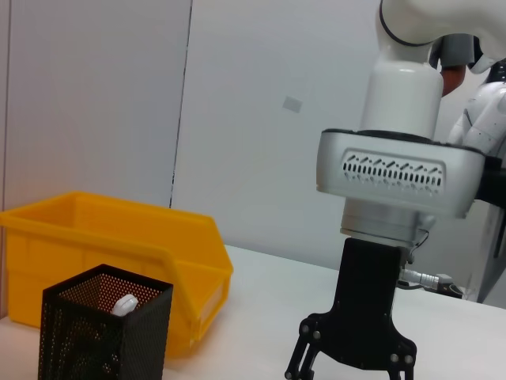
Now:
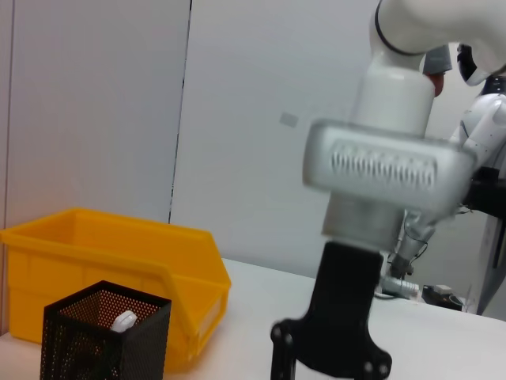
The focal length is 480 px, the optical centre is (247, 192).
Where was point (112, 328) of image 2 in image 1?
[113, 312]
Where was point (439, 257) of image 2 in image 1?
[440, 246]
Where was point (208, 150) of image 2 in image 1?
[210, 135]
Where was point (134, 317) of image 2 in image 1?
[135, 301]
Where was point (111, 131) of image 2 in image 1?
[112, 114]
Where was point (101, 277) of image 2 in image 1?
[101, 261]
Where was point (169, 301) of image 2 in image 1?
[171, 285]
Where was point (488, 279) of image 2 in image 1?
[488, 268]
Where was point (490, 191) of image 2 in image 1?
[493, 181]
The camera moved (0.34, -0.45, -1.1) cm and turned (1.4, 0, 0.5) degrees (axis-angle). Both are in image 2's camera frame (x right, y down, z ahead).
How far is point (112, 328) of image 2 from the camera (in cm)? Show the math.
In image 1: (113, 312)
Lens distortion: small
Corrected for the turn = (113, 312) rotated by (-1.4, 0, -0.5) degrees = (113, 326)
Parallax in y = 326 − 328 = -2 px, too small to triangulate
Estimated depth ≈ 34.8 cm
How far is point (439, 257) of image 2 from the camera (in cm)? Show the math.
In image 1: (440, 246)
Lens distortion: small
Corrected for the turn = (440, 246) rotated by (-1.4, 0, -0.5) degrees = (441, 256)
Parallax in x = 441 − 439 = 2 px, too small to triangulate
Estimated depth ≈ 250.7 cm
